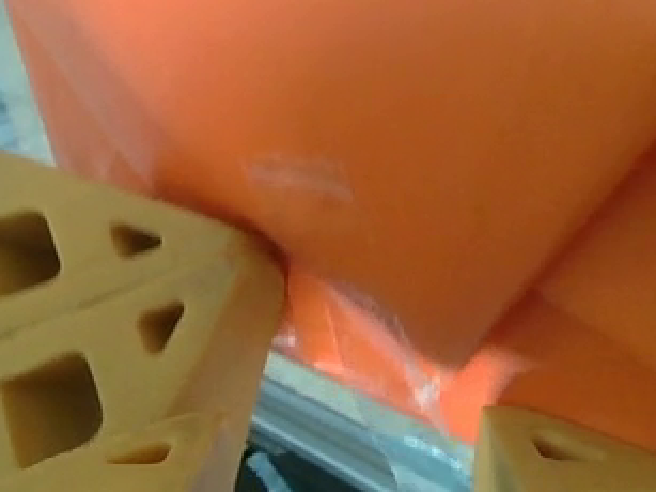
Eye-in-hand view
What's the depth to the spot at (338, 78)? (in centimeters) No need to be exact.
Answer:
8
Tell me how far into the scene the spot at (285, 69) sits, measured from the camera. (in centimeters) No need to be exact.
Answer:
8
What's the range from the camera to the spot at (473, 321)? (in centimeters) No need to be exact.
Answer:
8
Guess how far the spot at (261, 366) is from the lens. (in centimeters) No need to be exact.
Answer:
11
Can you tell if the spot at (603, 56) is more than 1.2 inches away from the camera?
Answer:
yes
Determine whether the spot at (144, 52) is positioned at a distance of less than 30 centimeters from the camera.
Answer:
yes
